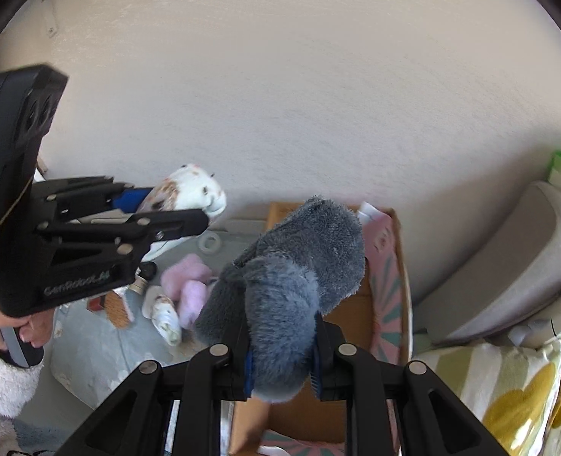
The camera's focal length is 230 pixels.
- depth to the point at x=251, y=311: 8.5 centimeters
- line length the point at x=315, y=133 to the point at x=372, y=298: 23.5 centimeters
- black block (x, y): Not in frame
- depth at the white patterned sock at x=166, y=321: 31.1 centimeters
- can see the floral cloth: Yes
